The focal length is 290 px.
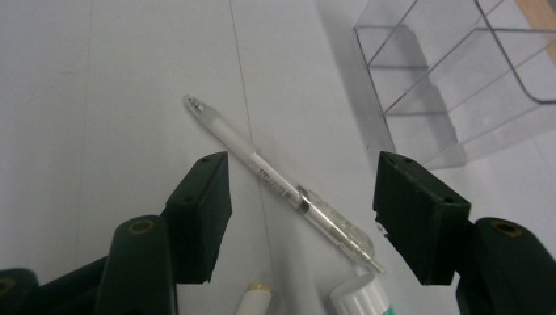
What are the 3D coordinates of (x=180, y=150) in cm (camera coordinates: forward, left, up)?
(16.2, 5.5, 0.4)

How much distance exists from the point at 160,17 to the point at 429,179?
0.20 metres

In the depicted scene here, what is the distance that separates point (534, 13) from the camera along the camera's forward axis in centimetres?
15.5

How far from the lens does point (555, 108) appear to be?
0.11 m

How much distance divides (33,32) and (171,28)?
0.259ft

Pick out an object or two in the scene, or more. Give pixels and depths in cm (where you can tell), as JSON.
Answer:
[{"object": "white capped tube", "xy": [357, 298], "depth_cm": 12.9}, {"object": "clear-barrelled pen", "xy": [282, 188]}]

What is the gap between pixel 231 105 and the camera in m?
0.18

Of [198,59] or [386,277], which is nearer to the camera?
[386,277]

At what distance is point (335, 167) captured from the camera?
0.584ft

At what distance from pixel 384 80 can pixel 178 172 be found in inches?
5.87

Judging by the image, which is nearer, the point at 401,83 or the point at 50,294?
the point at 50,294

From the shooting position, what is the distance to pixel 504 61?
11.5cm

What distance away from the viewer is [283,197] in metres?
0.16

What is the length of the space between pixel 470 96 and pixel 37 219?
21.3 centimetres

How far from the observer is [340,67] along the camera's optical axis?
0.21 m

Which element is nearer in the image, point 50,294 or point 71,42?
point 50,294

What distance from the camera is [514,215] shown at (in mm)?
193

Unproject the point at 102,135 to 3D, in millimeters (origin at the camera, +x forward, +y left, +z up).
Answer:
(156, 96, 12)
